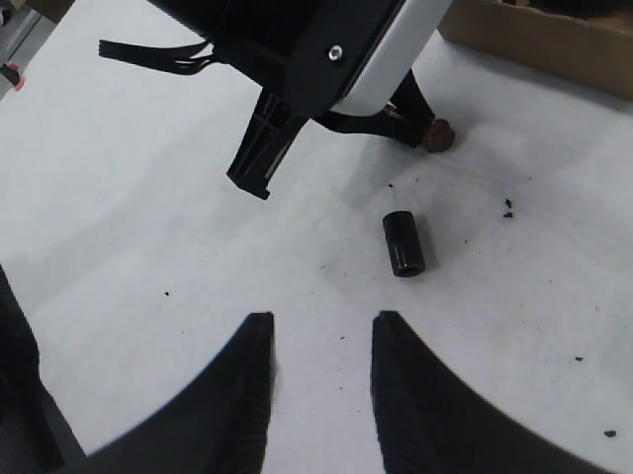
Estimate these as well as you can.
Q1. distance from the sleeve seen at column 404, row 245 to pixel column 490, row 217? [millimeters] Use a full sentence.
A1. A string stretched from the sleeve seen at column 404, row 245 to pixel column 490, row 217 would measure 47 mm.

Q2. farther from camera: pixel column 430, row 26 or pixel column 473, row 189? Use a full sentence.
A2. In terms of distance to the camera, between pixel column 430, row 26 and pixel column 473, row 189 the larger belongs to pixel column 473, row 189.

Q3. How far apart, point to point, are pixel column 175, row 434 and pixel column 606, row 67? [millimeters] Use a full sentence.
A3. Pixel column 606, row 67 lies at a distance from pixel column 175, row 434 of about 255 mm.

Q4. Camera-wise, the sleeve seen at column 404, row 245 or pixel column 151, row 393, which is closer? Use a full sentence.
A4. Looking at the sleeve seen at column 404, row 245 and pixel column 151, row 393, the camera sits closer to the sleeve seen at column 404, row 245.

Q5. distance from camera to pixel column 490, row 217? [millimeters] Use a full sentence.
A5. Pixel column 490, row 217 appears at a camera distance of 255 mm.

